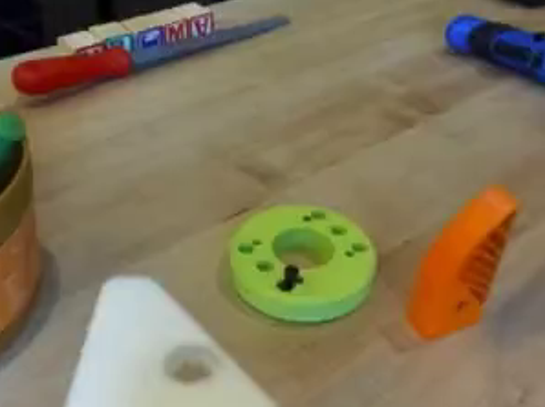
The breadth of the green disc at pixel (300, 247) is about 8.5 cm.
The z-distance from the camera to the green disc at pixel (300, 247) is 41.8 cm.
